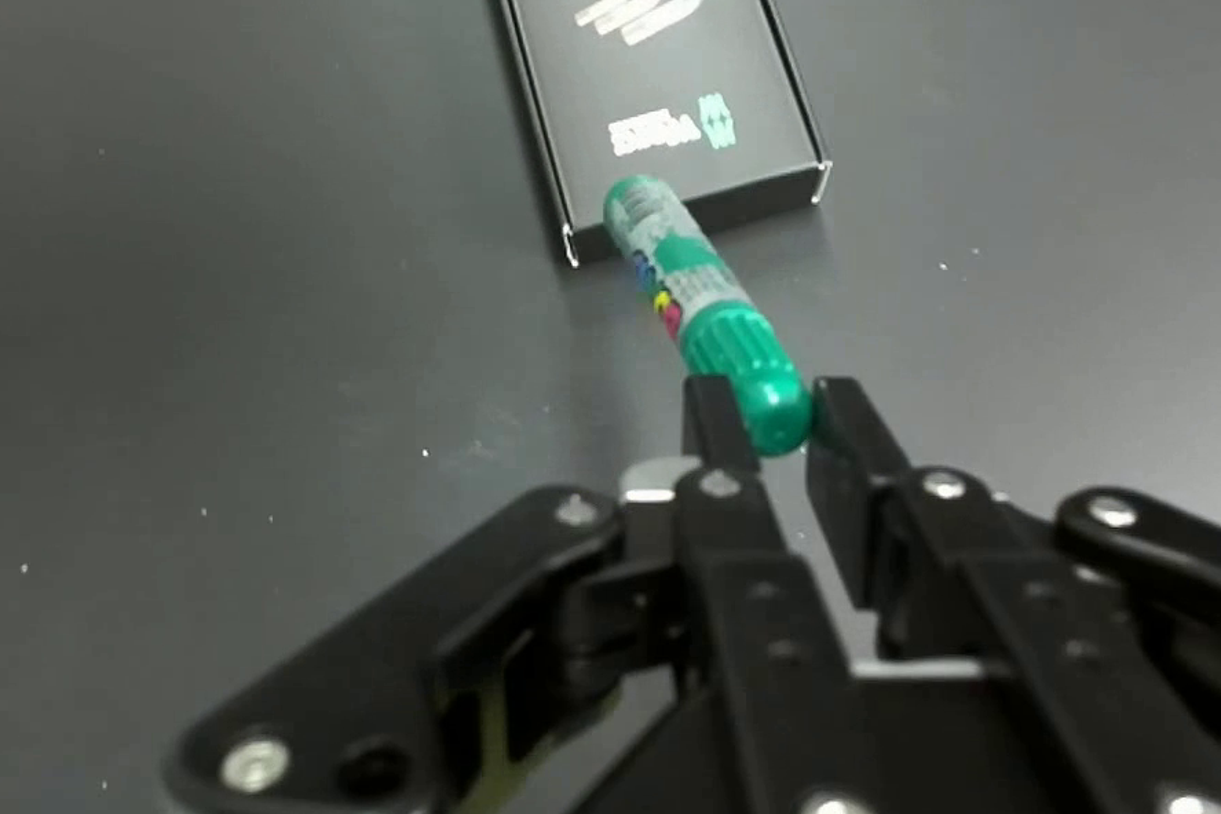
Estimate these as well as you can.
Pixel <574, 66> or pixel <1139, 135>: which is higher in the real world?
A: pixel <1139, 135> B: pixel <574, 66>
B
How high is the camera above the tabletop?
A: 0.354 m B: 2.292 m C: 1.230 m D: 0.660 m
A
